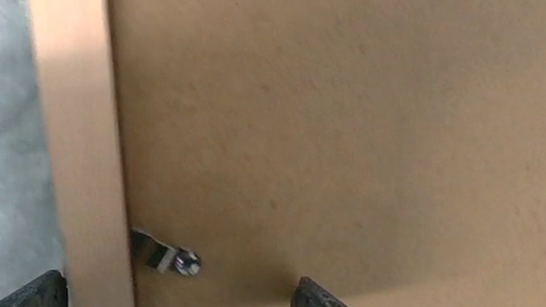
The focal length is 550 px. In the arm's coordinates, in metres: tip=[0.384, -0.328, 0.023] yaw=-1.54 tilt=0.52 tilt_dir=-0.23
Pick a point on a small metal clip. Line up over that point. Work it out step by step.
Small metal clip: at (164, 257)
Spot straight below the gripper: (178, 279)
Offset right in the picture ≈ -0.004 m
Offset up in the picture ≈ 0.007 m
Picture right, in the arm's axes = (cos(yaw), sin(yaw)) = (cos(-1.54), sin(-1.54)) = (0.031, -1.000)
Picture up, in the arm's axes = (-sin(yaw), cos(yaw)) = (1.000, 0.031)
Move = offset right × picture right + offset up × picture up = -0.004 × (0.031, -1.000) + 0.007 × (1.000, 0.031) = (0.007, 0.004) m
New position = tip + move = (0.384, -0.328) + (0.007, 0.004) = (0.391, -0.324) m
Length of the move = √(0.007² + 0.004²) = 0.008 m
Lined up already (within 0.02 m)? 0.008 < 0.02, so yes
